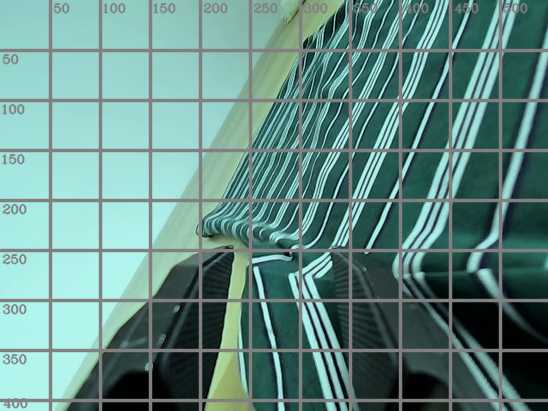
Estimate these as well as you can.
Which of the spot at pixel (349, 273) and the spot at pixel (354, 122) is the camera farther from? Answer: the spot at pixel (354, 122)
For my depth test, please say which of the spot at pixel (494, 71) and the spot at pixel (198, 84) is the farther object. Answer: the spot at pixel (198, 84)
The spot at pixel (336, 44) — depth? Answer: around 31.4 cm
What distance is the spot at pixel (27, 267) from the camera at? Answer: around 46.6 cm
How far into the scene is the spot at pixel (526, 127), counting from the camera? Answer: around 9.8 cm
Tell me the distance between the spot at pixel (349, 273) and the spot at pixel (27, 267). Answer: around 61.9 cm
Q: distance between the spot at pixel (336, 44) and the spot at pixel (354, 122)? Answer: around 18.5 cm
